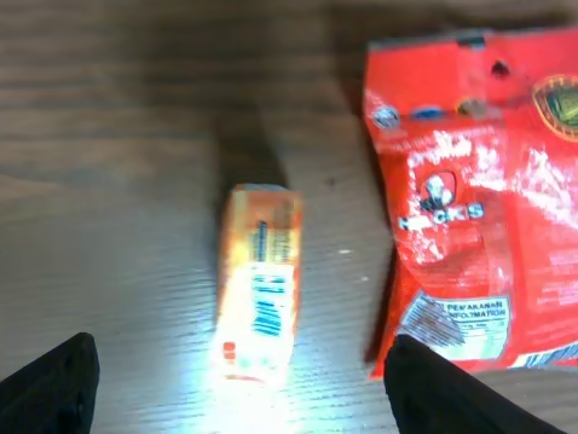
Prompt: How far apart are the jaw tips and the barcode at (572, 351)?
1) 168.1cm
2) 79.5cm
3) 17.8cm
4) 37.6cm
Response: 3

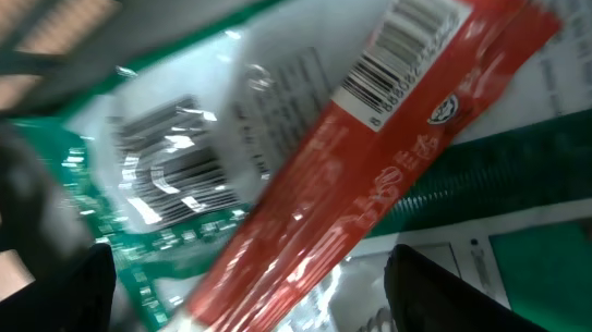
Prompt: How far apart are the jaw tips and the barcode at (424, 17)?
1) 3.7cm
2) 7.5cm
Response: 2

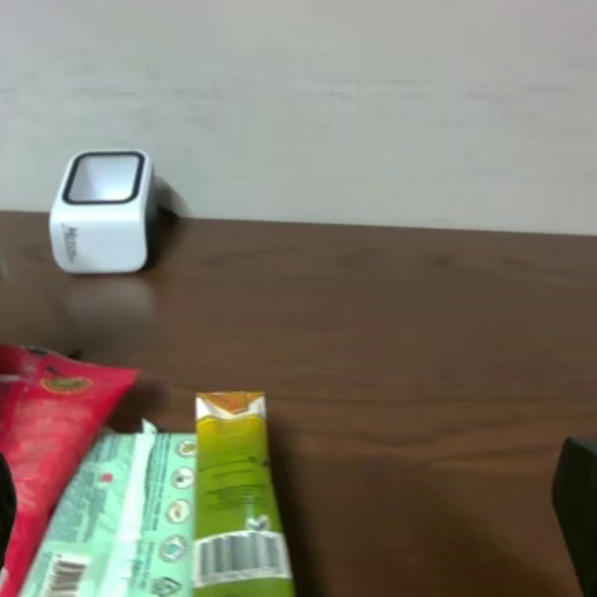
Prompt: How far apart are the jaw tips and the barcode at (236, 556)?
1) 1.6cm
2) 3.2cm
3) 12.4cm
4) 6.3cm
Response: 3

